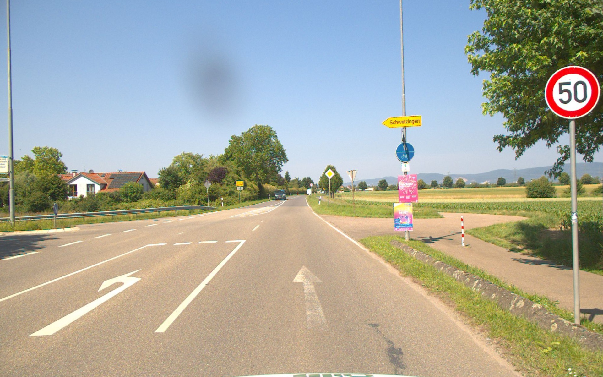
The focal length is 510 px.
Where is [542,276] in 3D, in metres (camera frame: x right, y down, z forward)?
(5.09, 1.86, 10.93)

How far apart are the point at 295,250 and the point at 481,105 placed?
558cm

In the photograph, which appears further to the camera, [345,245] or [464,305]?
[345,245]

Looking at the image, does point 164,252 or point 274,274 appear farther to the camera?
point 164,252

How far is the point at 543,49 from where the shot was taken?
10.1 metres

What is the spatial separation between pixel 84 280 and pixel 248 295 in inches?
146

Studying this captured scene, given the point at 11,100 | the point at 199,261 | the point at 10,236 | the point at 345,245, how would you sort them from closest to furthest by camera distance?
1. the point at 199,261
2. the point at 345,245
3. the point at 10,236
4. the point at 11,100

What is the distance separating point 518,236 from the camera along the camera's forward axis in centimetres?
1906

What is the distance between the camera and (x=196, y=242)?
15.6 m

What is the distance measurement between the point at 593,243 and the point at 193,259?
10.3m

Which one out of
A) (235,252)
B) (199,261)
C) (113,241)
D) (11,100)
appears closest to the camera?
(199,261)

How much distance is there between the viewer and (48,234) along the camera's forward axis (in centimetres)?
2277

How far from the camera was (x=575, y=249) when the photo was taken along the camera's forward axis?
13.8 metres

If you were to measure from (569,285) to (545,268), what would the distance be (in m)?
2.22

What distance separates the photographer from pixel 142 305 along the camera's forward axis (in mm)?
6810

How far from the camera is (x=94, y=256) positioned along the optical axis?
13.5 meters

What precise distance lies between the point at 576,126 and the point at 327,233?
28.1 feet

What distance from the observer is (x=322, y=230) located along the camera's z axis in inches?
748

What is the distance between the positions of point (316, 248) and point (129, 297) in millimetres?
6561

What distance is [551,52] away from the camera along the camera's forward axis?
33.3 feet

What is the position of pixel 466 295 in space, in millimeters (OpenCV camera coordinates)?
(2218, 1446, 7019)

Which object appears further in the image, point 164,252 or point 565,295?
point 164,252

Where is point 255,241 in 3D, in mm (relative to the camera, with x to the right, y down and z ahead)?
(-1556, 1621, 15369)
